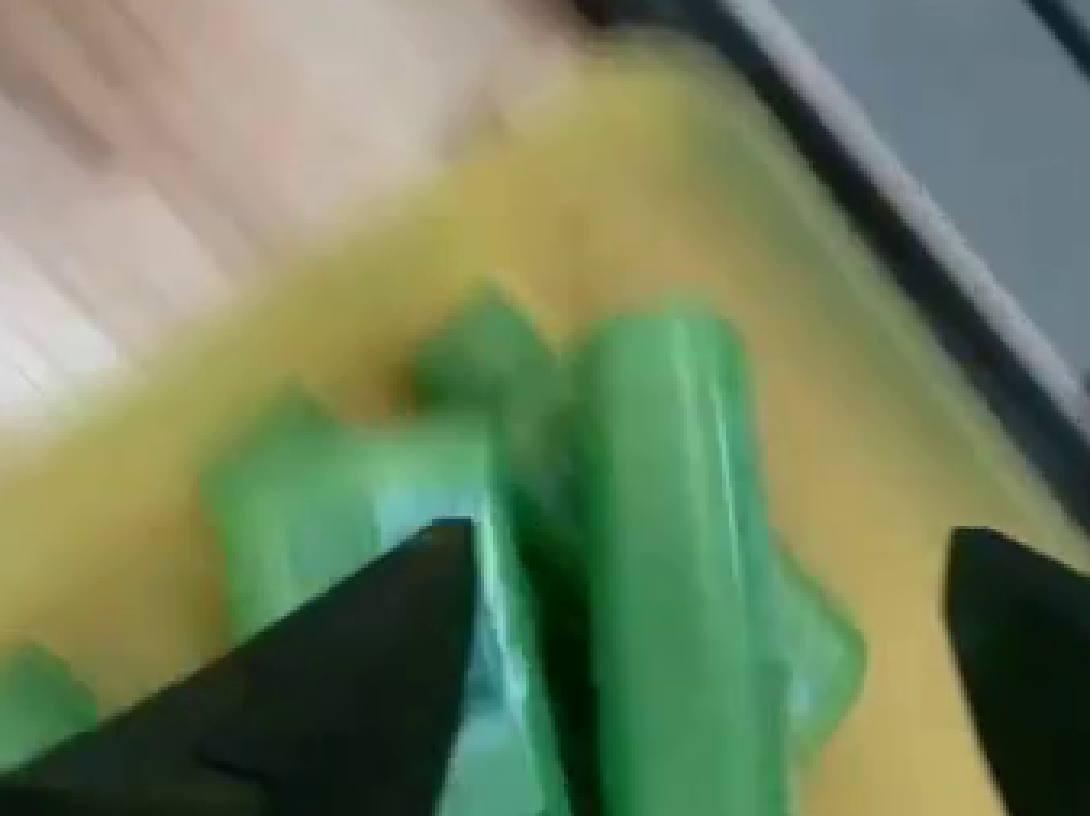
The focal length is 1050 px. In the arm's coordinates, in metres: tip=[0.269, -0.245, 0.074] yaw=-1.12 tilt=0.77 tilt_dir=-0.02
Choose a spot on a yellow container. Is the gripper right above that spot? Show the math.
Yellow container: pixel (646, 195)
Where the gripper would land: (562, 609)
Gap right in the image ≈ 0.009 m
Gap up in the image ≈ 0.061 m
Image right, in the arm's axes = (cos(yaw), sin(yaw)) = (cos(-1.12), sin(-1.12)) = (0.436, -0.900)
Image up, in the arm's axes = (-sin(yaw), cos(yaw)) = (0.900, 0.436)
Move = gap right × image right + gap up × image up = 0.009 × (0.436, -0.900) + 0.061 × (0.900, 0.436) = (0.059, 0.018) m
New position = tip + move = (0.269, -0.245) + (0.059, 0.018) = (0.328, -0.227) m
Distance to move = √(0.059² + 0.018²) = 0.062 m
Lined up (within 0.02 m)? 0.062 ≥ 0.02, so no
